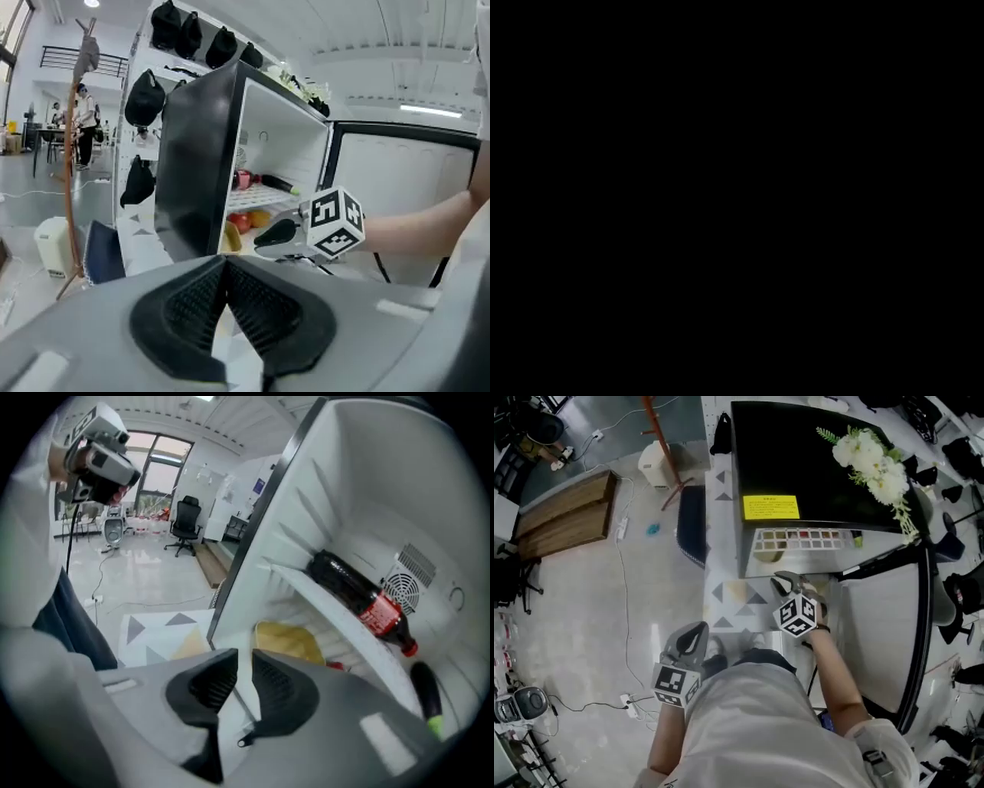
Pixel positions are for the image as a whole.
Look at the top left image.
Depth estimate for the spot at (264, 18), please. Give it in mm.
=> 1499mm from the camera.
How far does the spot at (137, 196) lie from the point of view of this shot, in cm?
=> Estimated at 72.1cm.
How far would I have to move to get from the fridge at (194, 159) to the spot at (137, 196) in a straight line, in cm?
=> Roughly 58.0cm in a straight line.
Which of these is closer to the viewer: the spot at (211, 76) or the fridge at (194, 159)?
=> Pretty sure it's the spot at (211, 76).
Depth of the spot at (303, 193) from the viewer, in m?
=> The camera is 0.575m from the spot at (303, 193).
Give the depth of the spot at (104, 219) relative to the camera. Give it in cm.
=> The depth is 151.2cm.
